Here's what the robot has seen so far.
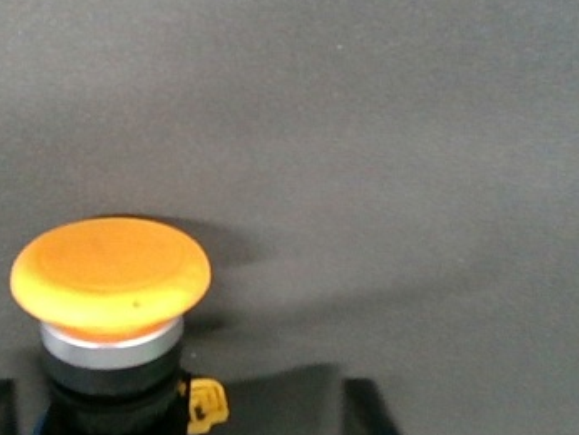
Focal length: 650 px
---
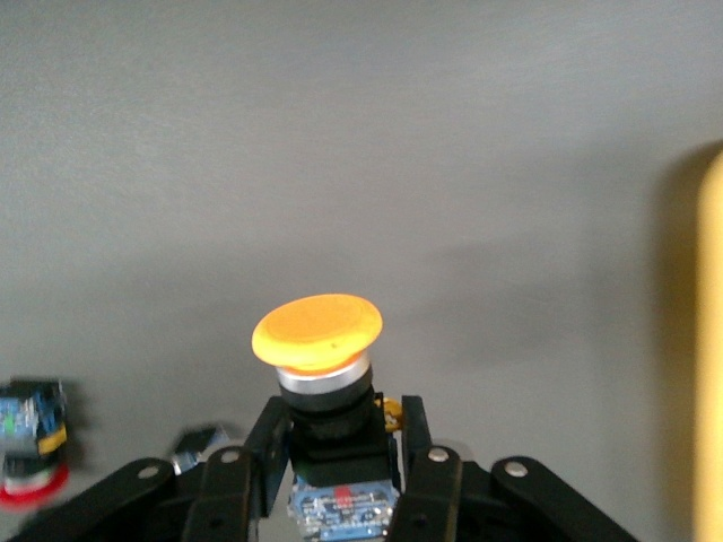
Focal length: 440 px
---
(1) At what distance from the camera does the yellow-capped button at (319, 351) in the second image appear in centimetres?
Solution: 12.4 centimetres.
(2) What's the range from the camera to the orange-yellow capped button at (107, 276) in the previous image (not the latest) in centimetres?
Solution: 12.7 centimetres.
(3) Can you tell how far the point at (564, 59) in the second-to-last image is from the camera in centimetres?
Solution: 14.6 centimetres.
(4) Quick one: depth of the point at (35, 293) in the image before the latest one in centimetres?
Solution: 12.3 centimetres.
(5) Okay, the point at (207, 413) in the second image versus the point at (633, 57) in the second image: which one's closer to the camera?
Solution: The point at (633, 57) in the second image.
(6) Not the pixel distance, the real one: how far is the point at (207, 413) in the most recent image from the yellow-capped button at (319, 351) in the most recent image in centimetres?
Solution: 22.5 centimetres.
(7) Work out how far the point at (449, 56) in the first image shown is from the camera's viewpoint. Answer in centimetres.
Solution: 14.2 centimetres.
